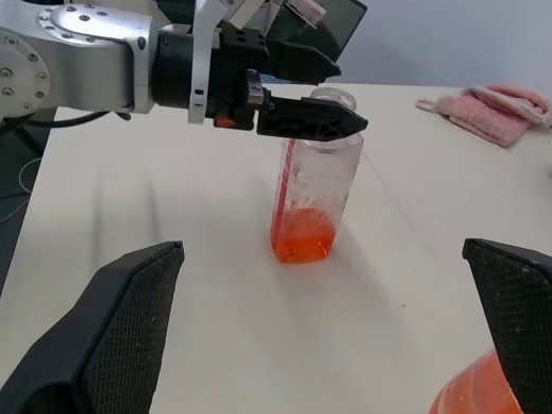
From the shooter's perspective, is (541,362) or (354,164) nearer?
(541,362)

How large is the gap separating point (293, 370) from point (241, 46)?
0.229 m

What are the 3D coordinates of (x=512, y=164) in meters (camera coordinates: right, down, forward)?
(0.349, -0.063, 0.608)

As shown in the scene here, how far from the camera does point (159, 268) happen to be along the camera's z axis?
8.7cm

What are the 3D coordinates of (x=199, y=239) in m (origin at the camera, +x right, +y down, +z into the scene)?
(-0.071, 0.031, 0.391)

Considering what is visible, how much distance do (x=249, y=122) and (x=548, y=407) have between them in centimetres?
24.7

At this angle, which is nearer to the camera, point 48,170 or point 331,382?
point 331,382

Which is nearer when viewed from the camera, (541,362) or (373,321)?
(541,362)

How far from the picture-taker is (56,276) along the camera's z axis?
33.6cm

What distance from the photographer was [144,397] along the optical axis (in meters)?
0.074

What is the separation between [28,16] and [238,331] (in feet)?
0.816

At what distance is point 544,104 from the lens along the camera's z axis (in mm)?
702

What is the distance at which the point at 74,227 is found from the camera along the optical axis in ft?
1.243

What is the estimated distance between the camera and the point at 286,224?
0.359 metres

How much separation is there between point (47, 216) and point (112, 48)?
205mm

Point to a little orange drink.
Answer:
(299, 244)

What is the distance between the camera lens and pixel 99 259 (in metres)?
0.356

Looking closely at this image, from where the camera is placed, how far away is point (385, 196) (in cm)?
49.2
